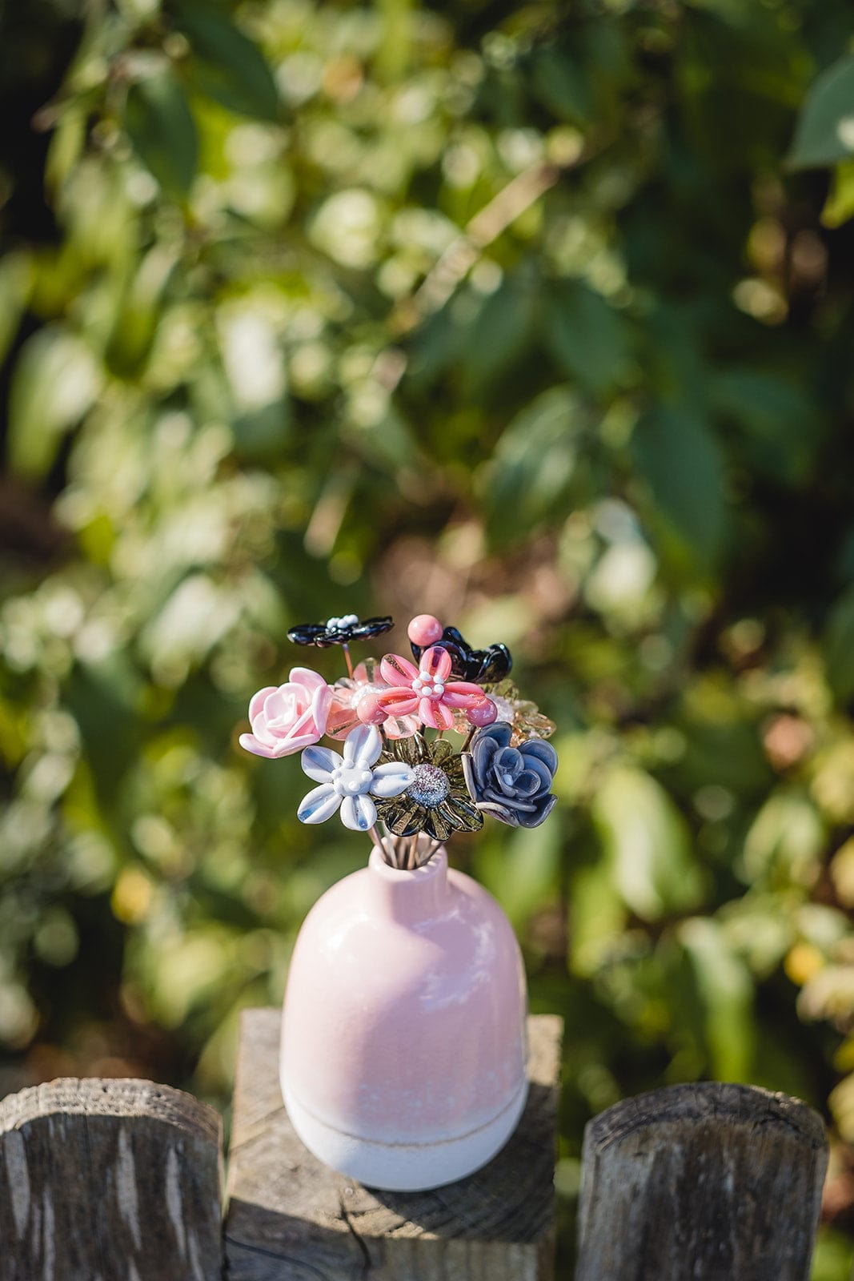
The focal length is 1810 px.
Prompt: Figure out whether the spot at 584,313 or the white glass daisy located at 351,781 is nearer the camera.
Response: The white glass daisy located at 351,781

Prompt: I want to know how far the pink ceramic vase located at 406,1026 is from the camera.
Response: 0.600 meters

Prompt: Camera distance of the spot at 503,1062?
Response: 0.621 meters

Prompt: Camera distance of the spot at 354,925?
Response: 0.614 meters

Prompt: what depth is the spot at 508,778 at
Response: 0.566 meters

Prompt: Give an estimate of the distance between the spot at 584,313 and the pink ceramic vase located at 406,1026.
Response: 0.417 meters

